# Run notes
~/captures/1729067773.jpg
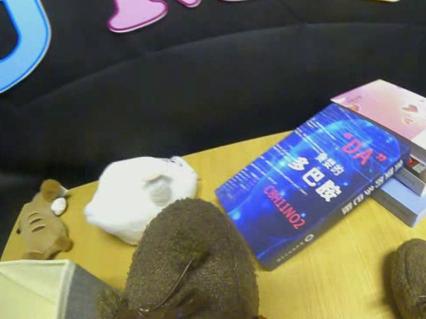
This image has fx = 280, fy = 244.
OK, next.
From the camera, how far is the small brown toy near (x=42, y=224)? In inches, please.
~20.2 in
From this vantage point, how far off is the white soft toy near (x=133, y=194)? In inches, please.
~16.1 in
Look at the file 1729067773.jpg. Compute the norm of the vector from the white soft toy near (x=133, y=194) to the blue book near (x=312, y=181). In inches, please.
~10.1 in
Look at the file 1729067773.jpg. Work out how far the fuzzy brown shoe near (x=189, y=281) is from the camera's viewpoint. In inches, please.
~4.6 in
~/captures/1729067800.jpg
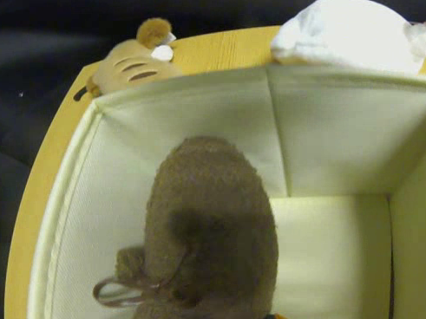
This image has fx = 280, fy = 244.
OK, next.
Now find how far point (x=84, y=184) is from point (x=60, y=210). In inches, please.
~0.8 in
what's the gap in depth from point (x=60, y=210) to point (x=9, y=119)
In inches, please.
~20.8 in
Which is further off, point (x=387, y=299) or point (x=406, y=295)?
point (x=387, y=299)
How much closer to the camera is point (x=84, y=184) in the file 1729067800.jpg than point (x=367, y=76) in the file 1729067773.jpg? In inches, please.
19.3 in
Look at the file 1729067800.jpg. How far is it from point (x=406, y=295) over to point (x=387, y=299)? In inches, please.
~1.3 in
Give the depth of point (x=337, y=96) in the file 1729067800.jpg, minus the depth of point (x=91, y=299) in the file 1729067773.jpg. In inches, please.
-4.8 in
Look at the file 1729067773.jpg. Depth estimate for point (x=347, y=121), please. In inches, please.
~16.5 in
